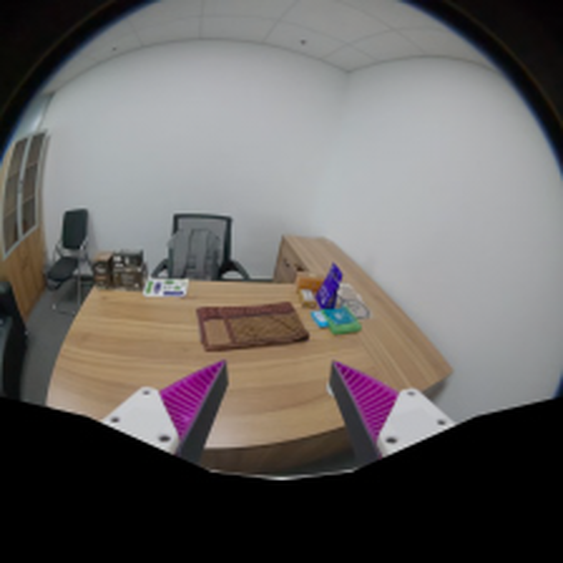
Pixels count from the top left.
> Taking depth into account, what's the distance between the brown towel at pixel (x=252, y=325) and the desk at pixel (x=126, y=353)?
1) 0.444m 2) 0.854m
1)
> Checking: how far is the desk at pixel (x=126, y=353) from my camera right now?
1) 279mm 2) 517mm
2)
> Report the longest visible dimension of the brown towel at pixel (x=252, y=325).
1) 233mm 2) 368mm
2)
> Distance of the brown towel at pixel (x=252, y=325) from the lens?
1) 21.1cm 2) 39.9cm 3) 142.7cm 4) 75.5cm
4)
